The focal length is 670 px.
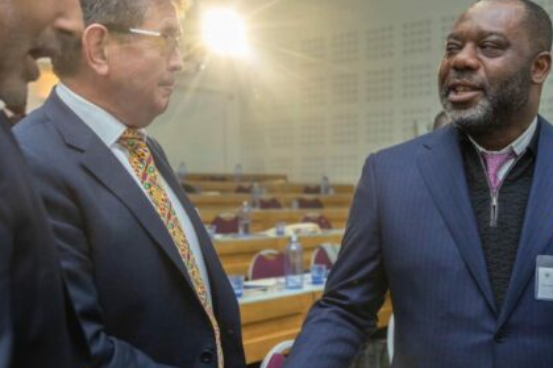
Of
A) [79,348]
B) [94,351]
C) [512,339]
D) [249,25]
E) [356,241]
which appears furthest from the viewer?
[249,25]

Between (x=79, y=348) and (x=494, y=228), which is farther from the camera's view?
(x=494, y=228)

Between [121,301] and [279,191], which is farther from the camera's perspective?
[279,191]

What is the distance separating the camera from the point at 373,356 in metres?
4.64

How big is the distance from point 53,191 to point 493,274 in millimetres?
942

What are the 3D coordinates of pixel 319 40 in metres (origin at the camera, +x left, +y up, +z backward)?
(-0.81, 2.70, -12.68)

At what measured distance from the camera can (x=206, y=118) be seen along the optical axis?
1350 centimetres

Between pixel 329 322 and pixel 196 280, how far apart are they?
1.18 ft

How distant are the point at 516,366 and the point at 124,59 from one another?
3.49ft

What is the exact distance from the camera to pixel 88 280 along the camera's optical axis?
1.27 meters

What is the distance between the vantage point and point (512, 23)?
5.29 ft

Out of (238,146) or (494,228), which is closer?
(494,228)

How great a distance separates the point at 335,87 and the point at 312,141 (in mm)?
1113

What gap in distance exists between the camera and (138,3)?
1.50 m

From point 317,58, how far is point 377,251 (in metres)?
11.4

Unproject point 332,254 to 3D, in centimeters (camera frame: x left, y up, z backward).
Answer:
(-47, -58, -553)

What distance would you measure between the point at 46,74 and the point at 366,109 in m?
5.38

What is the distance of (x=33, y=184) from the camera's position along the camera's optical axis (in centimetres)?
87

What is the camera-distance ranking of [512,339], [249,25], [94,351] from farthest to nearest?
1. [249,25]
2. [512,339]
3. [94,351]

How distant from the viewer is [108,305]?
4.36ft

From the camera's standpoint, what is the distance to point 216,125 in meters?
13.7

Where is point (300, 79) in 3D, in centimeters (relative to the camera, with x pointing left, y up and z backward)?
(-48, 201, -1301)

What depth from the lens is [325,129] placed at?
41.5 ft
